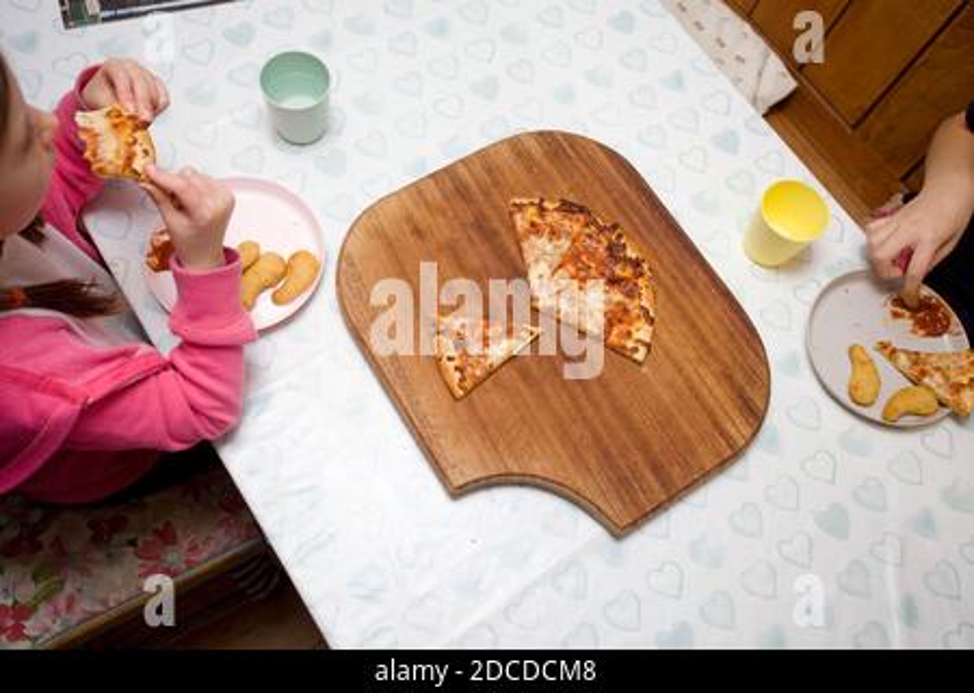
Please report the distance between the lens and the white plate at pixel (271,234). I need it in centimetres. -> Roughly 110.1 centimetres.
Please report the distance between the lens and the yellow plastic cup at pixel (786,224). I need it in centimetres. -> Roughly 114.0 centimetres.
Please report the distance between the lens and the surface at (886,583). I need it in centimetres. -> Roughly 106.0 centimetres.
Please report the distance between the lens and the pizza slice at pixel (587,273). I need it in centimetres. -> Roughly 112.0 centimetres.
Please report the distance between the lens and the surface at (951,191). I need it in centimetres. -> Roughly 114.8 centimetres.
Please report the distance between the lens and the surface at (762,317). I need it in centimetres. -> Roughly 114.7 centimetres.
